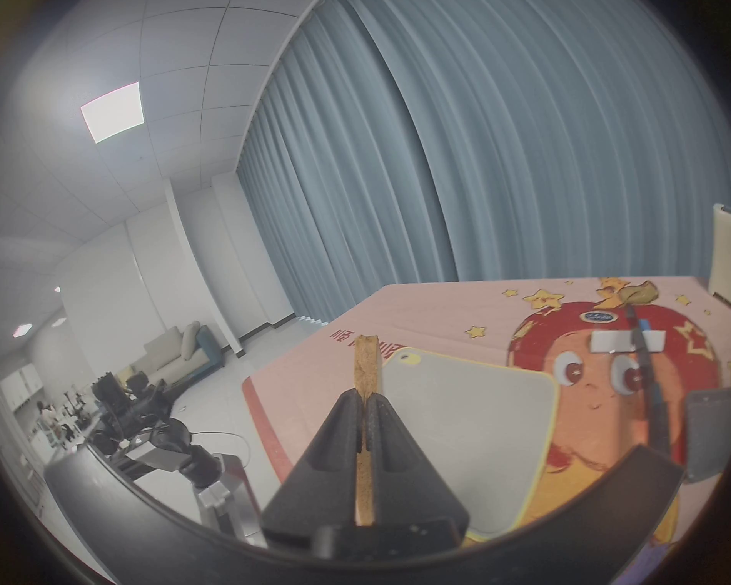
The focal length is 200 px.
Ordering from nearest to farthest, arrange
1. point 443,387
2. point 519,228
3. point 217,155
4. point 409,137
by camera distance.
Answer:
point 443,387, point 519,228, point 409,137, point 217,155

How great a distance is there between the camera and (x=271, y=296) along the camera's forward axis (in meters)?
3.33

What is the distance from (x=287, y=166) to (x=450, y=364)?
2.10 m

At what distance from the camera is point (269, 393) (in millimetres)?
362

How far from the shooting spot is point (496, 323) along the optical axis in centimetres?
31.7

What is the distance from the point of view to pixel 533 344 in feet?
0.77

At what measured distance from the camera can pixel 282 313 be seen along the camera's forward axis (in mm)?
3443

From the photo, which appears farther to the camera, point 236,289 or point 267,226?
point 236,289

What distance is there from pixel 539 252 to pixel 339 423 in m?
1.02

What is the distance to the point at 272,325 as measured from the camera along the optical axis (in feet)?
11.10

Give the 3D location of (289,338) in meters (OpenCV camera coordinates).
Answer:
(-1.083, 0.654, 2.725)

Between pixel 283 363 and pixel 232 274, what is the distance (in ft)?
10.86

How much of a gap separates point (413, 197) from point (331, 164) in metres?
0.74

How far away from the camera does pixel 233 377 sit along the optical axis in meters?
2.13

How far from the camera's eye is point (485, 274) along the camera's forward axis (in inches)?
36.24

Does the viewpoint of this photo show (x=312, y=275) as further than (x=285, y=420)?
Yes

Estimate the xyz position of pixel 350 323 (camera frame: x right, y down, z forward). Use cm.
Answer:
(-4.3, 8.7, 55.7)

